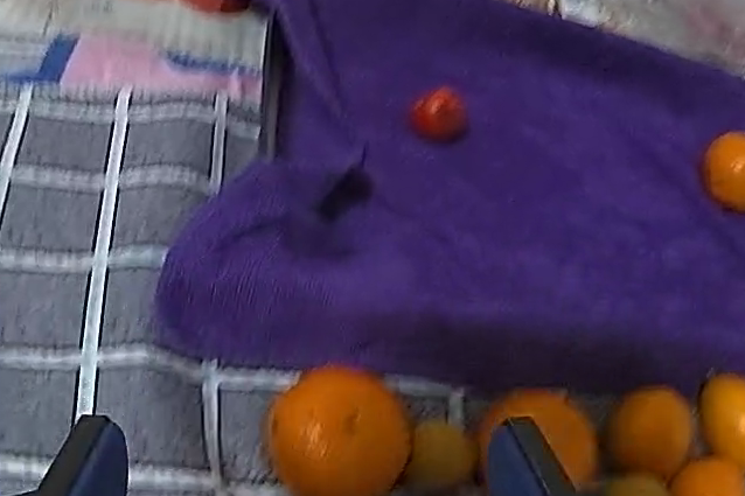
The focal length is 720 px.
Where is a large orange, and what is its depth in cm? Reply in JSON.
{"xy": [334, 428], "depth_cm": 19.4}
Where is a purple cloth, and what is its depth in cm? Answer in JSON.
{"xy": [562, 244], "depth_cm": 29.5}
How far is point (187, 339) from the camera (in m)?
0.219
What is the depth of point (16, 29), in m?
0.306
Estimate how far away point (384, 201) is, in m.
0.281
